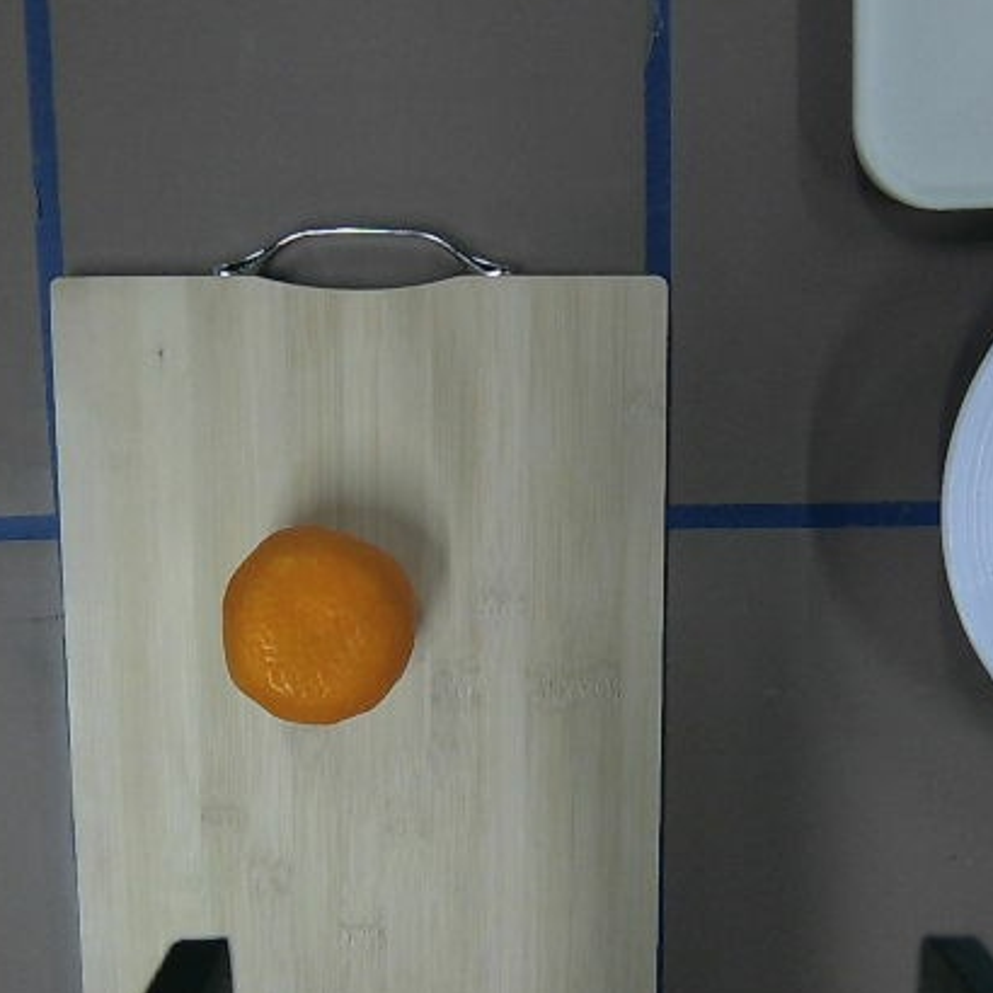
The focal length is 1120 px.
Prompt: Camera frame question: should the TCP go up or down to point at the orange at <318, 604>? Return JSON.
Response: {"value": "up"}

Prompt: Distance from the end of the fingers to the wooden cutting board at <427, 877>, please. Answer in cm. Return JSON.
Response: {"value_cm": 31.5}

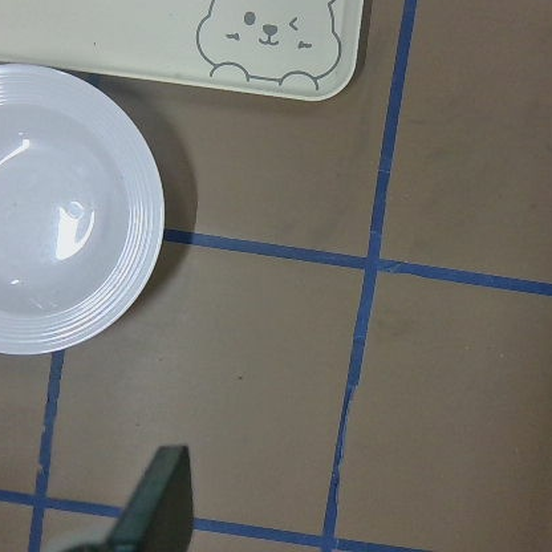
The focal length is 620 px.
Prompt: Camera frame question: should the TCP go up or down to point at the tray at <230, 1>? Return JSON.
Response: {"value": "up"}

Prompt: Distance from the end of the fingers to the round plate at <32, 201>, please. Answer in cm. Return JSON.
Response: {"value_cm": 43.0}

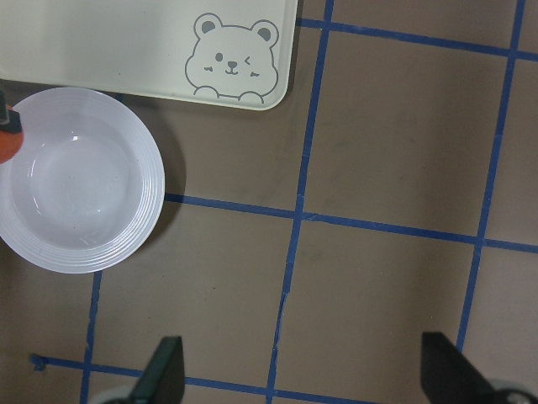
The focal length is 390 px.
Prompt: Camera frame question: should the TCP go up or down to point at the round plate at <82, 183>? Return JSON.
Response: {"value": "up"}

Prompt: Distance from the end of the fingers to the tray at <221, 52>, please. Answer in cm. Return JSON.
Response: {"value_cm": 41.0}

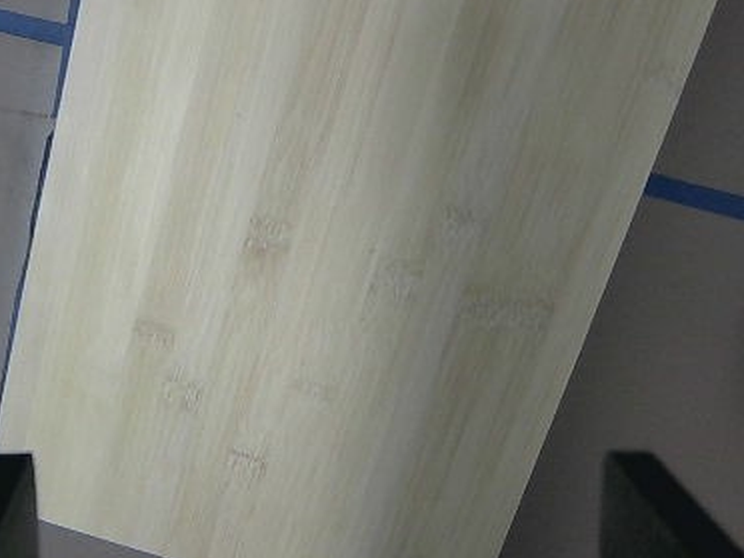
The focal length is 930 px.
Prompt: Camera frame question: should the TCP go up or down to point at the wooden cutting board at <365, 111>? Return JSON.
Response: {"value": "up"}

